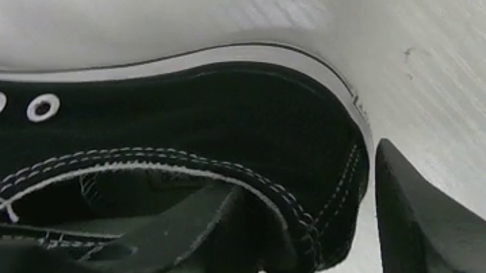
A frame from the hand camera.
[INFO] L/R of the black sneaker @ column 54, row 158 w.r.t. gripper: left
